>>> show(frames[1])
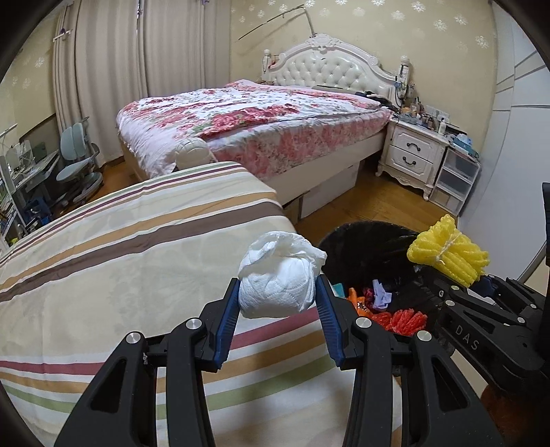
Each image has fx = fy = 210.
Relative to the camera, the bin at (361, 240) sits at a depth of 14.5 inches.
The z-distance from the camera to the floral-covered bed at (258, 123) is 25.6 inches.
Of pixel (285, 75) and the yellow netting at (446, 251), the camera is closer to the yellow netting at (446, 251).
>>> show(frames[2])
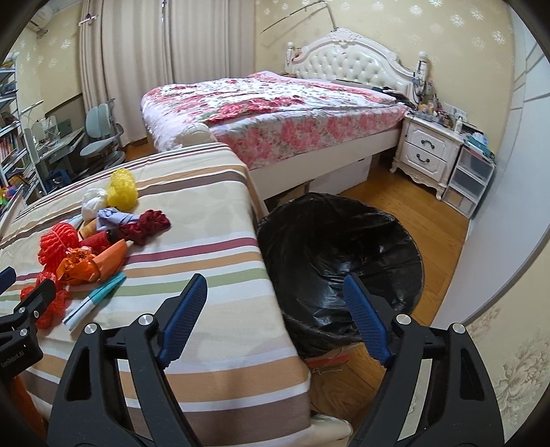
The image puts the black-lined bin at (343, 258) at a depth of 16.9 inches.
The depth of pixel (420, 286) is 9.4 inches.
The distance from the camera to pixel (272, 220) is 14.0 inches.
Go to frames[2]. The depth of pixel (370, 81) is 64.9 inches.
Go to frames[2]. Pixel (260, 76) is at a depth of 78.9 inches.
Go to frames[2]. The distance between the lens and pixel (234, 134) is 25.8 inches.
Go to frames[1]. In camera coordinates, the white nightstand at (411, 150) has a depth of 53.3 inches.
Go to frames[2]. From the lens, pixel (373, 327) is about 2.9 inches away.
